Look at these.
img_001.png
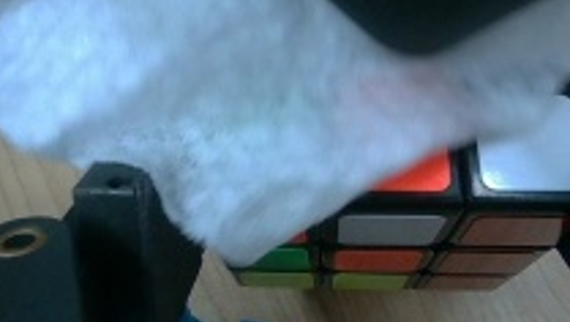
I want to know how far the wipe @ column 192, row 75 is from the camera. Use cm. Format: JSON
{"value_cm": 7.6}
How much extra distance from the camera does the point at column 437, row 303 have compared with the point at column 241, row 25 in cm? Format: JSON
{"value_cm": 7.9}
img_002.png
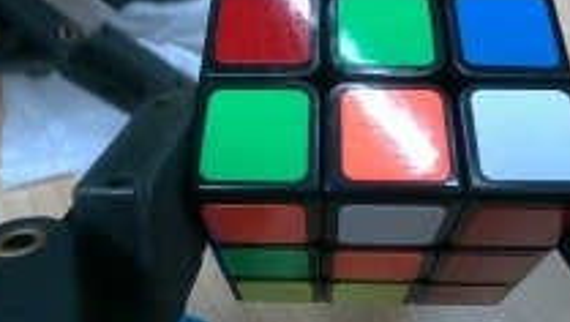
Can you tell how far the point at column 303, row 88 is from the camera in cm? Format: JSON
{"value_cm": 7.7}
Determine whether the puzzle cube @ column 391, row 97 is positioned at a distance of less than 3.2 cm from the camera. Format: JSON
{"value": false}
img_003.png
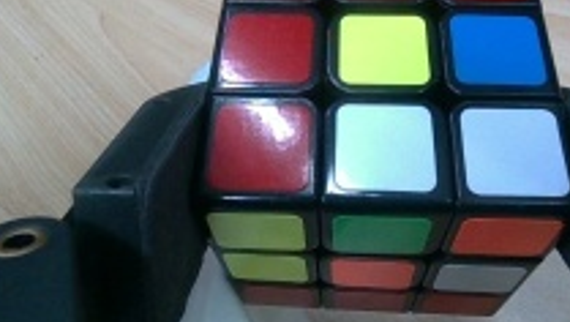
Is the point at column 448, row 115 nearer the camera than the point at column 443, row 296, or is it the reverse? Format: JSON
{"value": "point at column 448, row 115"}
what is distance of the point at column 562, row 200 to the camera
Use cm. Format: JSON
{"value_cm": 7.3}
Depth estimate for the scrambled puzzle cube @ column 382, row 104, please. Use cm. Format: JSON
{"value_cm": 7.9}
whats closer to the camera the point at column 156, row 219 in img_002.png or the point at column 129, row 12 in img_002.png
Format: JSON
{"value": "point at column 156, row 219 in img_002.png"}
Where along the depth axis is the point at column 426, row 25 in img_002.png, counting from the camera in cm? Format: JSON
{"value_cm": 8.1}
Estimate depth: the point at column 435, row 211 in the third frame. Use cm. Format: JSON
{"value_cm": 7.4}
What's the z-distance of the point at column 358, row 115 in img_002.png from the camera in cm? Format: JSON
{"value_cm": 7.5}
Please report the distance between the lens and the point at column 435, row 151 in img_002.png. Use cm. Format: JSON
{"value_cm": 7.2}
